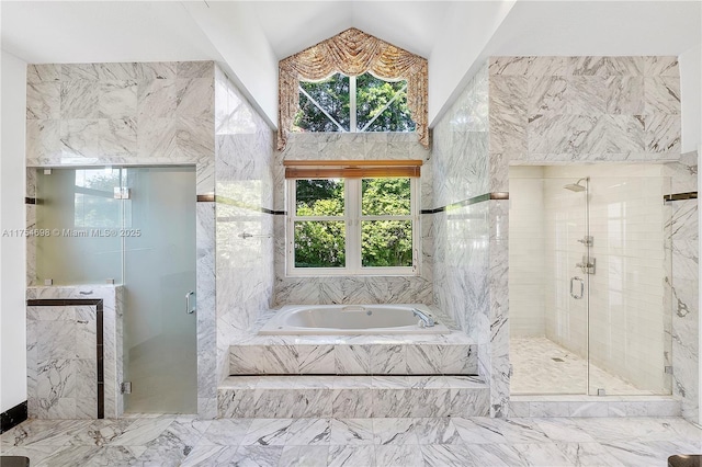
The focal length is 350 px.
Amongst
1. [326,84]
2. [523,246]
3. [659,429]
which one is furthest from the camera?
[326,84]

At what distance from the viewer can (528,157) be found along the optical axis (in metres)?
2.38

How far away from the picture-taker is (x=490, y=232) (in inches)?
93.7

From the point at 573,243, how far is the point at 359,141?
2.32 metres

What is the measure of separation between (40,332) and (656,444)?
3.94 metres

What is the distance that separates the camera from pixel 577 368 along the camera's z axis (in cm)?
265

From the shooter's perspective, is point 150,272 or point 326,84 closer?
point 150,272

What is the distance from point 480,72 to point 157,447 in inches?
124

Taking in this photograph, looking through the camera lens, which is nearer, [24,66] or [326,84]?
[24,66]

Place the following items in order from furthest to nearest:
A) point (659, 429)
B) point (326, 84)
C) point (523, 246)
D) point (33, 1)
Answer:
point (326, 84) > point (523, 246) > point (659, 429) > point (33, 1)

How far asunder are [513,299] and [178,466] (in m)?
2.40

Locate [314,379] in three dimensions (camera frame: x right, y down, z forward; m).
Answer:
(-0.26, 1.04, 2.51)

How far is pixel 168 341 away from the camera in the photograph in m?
2.46

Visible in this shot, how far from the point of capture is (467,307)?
9.17 feet

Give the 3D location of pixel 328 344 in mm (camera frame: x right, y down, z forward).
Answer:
(-166, 823, 2613)

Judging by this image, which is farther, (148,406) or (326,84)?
(326,84)

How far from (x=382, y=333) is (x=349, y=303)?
3.79 ft

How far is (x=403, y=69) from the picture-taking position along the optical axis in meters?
3.87

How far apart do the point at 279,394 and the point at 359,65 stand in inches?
130

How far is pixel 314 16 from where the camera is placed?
329cm

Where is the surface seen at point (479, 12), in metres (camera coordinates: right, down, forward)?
(0.83, -1.42, 2.27)

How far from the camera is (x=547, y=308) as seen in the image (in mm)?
2900

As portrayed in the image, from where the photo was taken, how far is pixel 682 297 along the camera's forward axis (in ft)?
7.91
